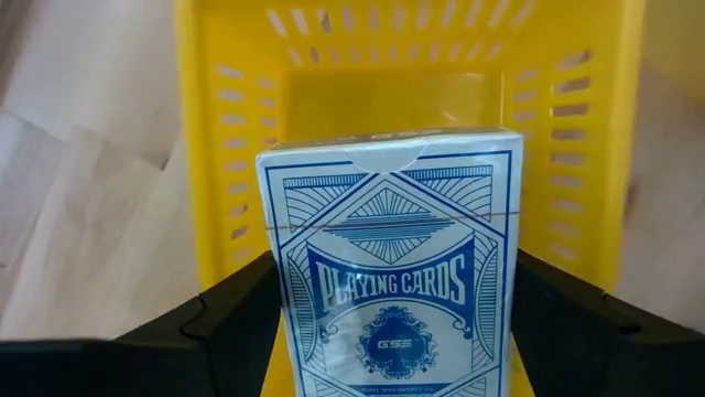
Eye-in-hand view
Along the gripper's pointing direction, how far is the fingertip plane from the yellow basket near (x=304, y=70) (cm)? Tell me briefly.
4.9 centimeters forward.
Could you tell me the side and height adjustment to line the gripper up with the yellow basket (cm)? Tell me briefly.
Roughly 3.0 centimeters left and 5.6 centimeters up.
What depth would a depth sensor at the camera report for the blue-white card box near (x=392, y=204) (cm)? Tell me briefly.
Its depth is about 8.5 centimeters.
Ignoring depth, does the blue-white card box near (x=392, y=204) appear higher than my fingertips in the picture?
Yes.
